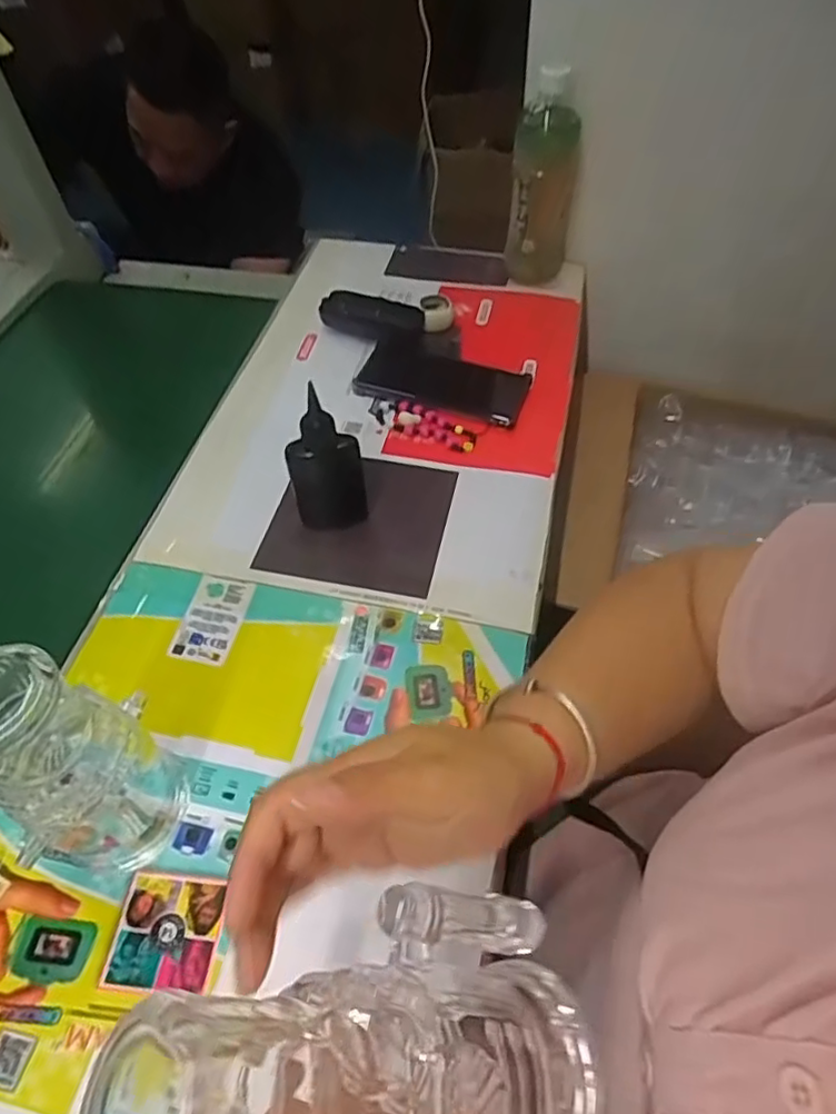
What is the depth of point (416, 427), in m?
0.626
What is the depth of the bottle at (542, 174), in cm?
71.0
